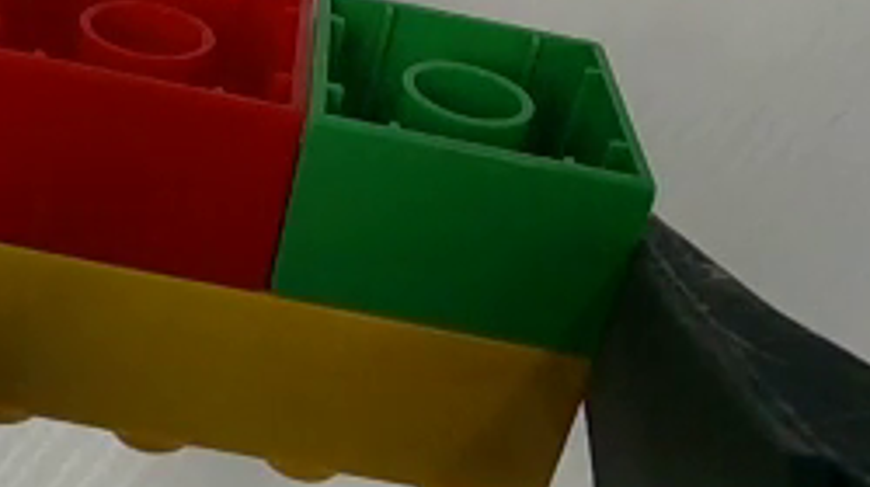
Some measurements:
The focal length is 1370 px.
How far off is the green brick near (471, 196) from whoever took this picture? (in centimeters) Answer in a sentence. The range from the camera to the green brick near (471, 196) is 11.9 cm.
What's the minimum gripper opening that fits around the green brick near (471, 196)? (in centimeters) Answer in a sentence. To grasp the green brick near (471, 196), the gripper must open about 3.1 cm.
